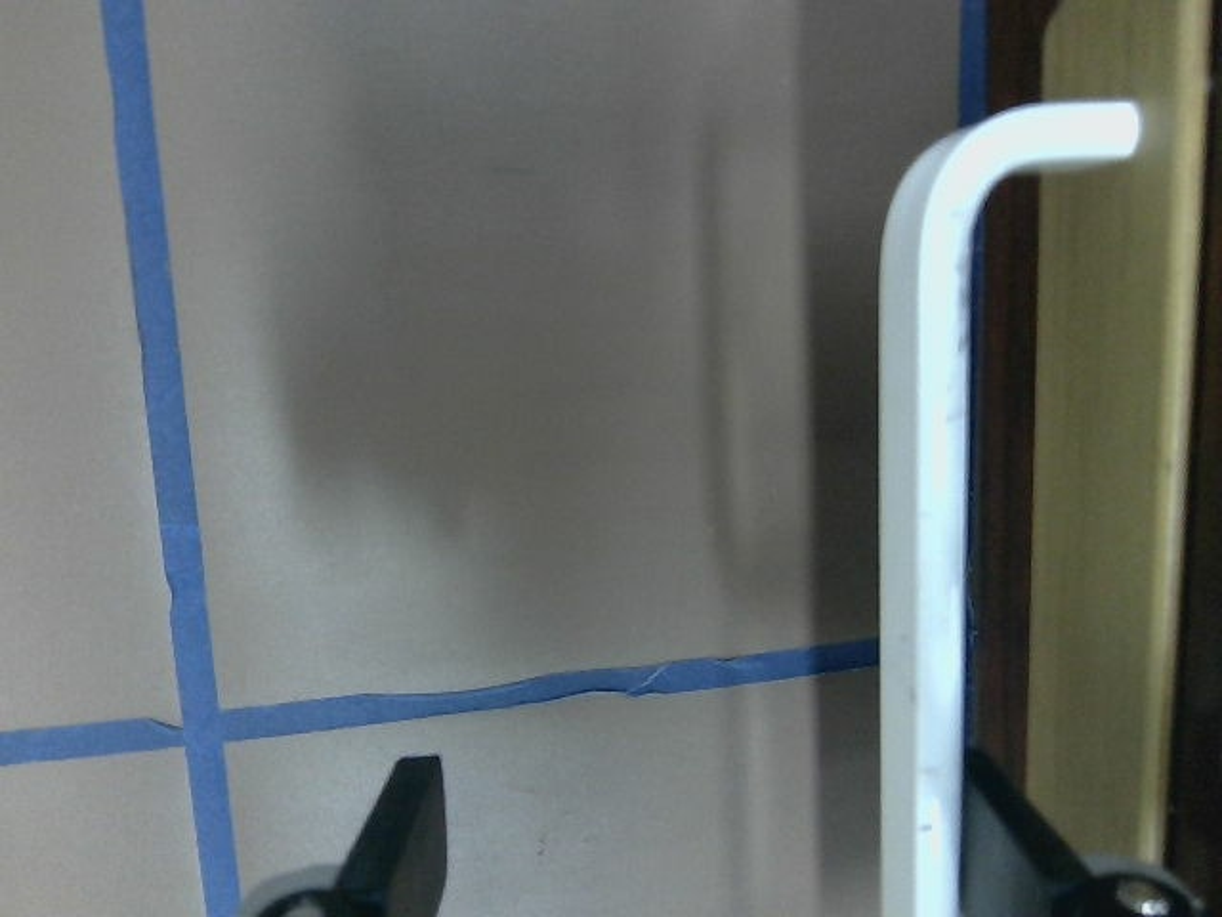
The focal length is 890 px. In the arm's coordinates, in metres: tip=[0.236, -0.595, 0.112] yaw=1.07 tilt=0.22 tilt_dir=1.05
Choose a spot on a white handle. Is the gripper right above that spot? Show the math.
White handle: at (919, 574)
Spot straight below the gripper: (576, 606)
Gap right in the image: about 0.023 m
Gap up in the image: about 0.046 m
Image right, in the arm's axes = (cos(yaw), sin(yaw)) = (cos(1.07), sin(1.07)) = (0.480, 0.877)
Image up, in the arm's axes = (-sin(yaw), cos(yaw)) = (-0.877, 0.480)
Move = gap right * image right + gap up * image up = 0.023 * (0.480, 0.877) + 0.046 * (-0.877, 0.480) = (-0.029, 0.042) m
Target = tip + move = (0.236, -0.595) + (-0.029, 0.042) = (0.207, -0.553) m
Distance to move = sqrt((-0.029)^2 + 0.042^2) = 0.051 m
Lined up (within 0.02 m)? 0.051 >= 0.02, so no
